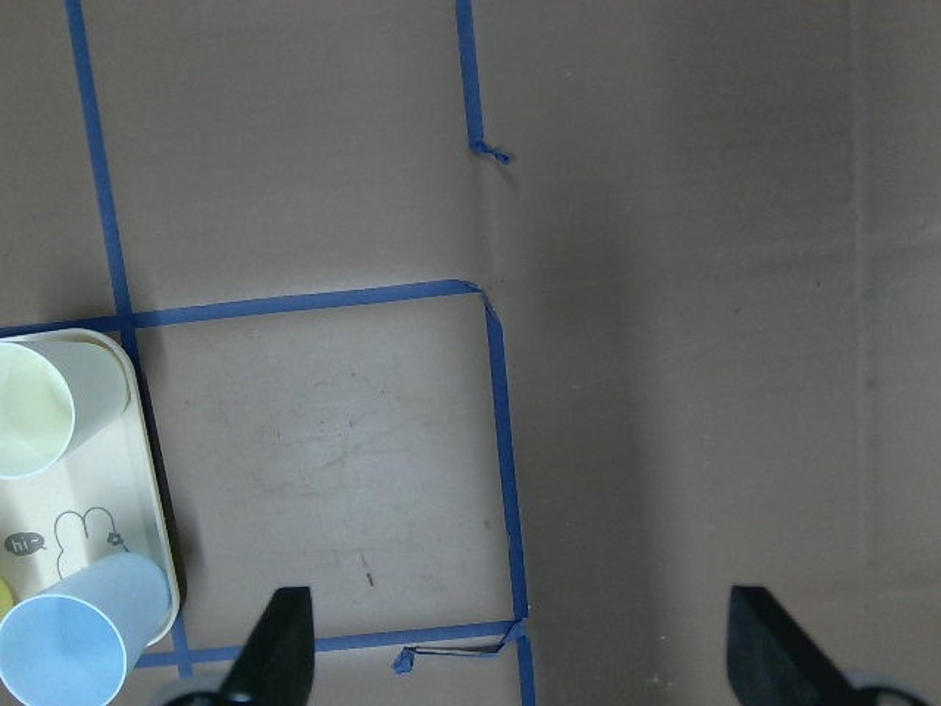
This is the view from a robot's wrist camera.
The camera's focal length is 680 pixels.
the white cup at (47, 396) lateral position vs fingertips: left 30 cm
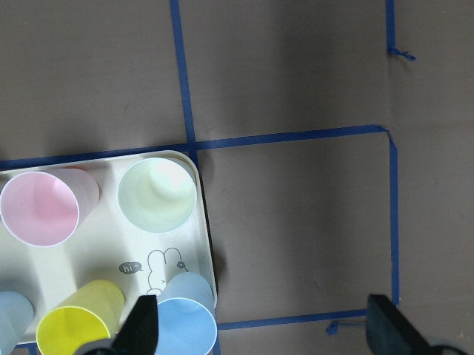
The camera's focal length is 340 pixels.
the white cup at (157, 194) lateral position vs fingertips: left 11 cm
